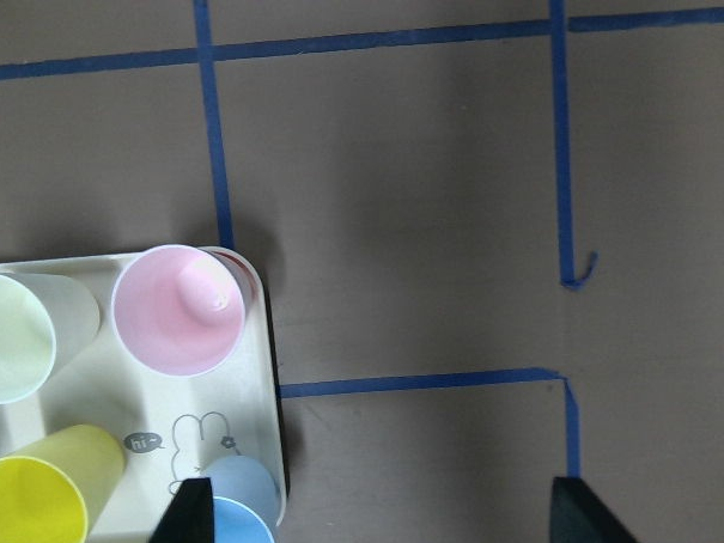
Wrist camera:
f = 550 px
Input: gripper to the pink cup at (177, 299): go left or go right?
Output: Left, that's it.
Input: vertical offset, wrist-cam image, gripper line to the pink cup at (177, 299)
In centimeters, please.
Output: About 2.5 cm up.
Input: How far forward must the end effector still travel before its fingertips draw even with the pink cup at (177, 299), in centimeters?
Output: I'd say 22.3 cm.
